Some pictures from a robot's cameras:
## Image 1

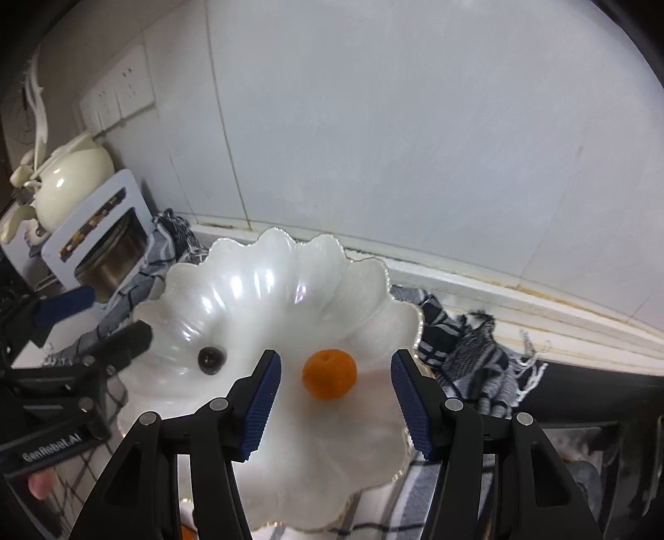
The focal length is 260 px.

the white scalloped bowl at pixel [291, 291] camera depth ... 282 millimeters
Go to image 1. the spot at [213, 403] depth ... 74 millimeters
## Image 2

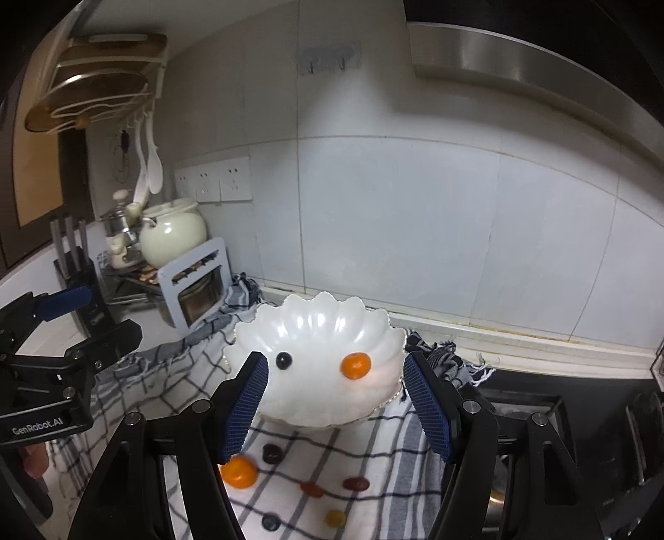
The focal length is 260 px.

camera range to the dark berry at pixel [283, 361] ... 398 millimeters
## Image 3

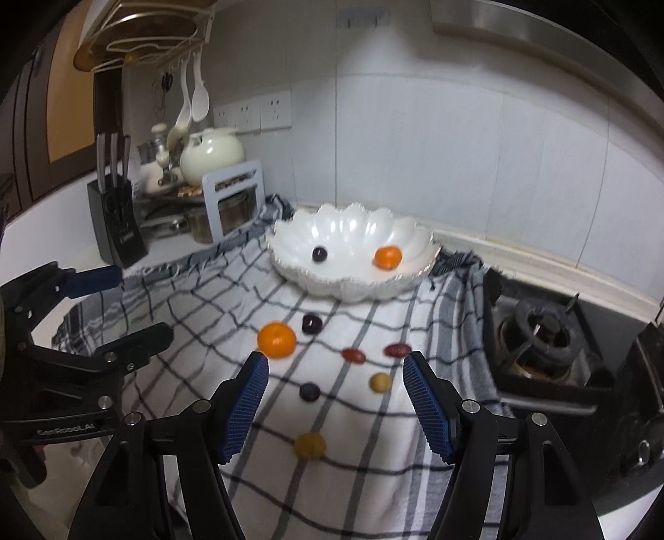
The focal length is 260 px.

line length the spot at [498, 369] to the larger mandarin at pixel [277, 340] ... 238 millimeters
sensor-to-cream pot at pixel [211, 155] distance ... 450 millimeters
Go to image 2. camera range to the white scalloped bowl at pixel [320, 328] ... 480 millimeters
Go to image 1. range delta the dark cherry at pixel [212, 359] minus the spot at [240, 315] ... -52 millimeters
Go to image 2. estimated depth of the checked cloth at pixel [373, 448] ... 285 millimeters
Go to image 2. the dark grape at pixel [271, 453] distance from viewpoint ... 262 millimeters
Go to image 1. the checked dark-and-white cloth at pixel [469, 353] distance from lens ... 211 millimeters
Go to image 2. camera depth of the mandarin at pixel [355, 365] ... 373 millimeters
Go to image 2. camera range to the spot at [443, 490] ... 192 millimeters
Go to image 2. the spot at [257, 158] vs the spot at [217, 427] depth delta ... 365 millimeters
